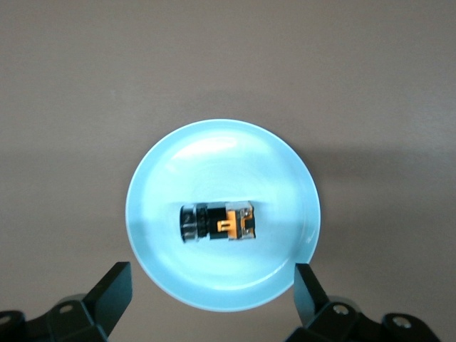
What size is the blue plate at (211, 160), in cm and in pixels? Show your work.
Physical size ≈ 18.4 cm
Edges: (126, 215), (319, 215)
Size in pixels = 319 - 126 = 193 px
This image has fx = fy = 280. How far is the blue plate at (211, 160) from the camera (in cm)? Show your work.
Depth = focal length * physical size / size in pixels = 280 * 18.4 / 193 = 26.7 cm
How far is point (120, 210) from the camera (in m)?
0.29
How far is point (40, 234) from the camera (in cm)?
30.1
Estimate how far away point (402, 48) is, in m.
0.25
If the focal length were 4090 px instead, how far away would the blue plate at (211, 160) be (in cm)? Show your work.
Depth = focal length * physical size / size in pixels = 4090 * 18.4 / 193 = 389.9 cm
